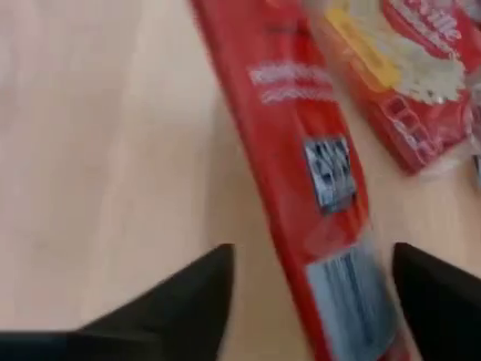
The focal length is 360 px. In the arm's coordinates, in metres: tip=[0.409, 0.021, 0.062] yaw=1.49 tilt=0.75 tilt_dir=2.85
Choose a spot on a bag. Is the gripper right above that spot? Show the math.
Bag: pixel (307, 166)
Spot straight below the gripper: (315, 265)
Error right in the picture: about -0.010 m
Error up in the picture: about 0.015 m
Picture right, in the arm's axes = (cos(yaw), sin(yaw)) = (cos(1.49), sin(1.49)) = (0.081, 0.997)
Picture up, in the arm's axes = (-sin(yaw), cos(yaw)) = (-0.997, 0.081)
Move = error right * picture right + error up * picture up = -0.010 * (0.081, 0.997) + 0.015 * (-0.997, 0.081) = (-0.016, -0.009) m
Goal = tip + move = (0.409, 0.021) + (-0.016, -0.009) = (0.393, 0.012) m
Length of the move = sqrt((-0.016)^2 + (-0.009)^2) = 0.018 m
Lined up (within 0.02 m)? 0.018 < 0.02, so yes
